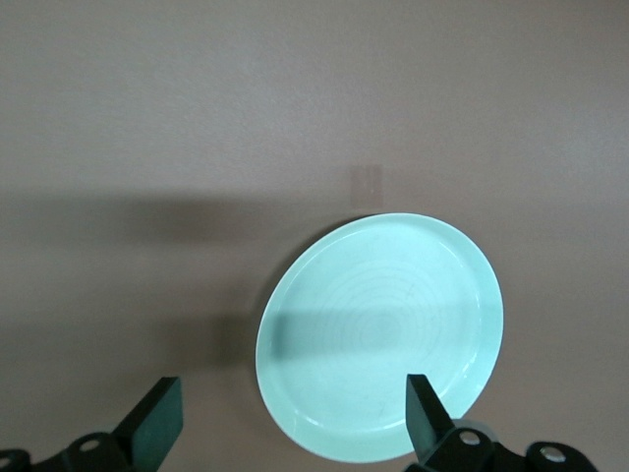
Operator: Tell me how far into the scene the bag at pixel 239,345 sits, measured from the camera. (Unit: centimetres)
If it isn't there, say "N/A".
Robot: N/A
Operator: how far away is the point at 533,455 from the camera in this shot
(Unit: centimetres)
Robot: 9.5
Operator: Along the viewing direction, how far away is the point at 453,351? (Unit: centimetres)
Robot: 29.6
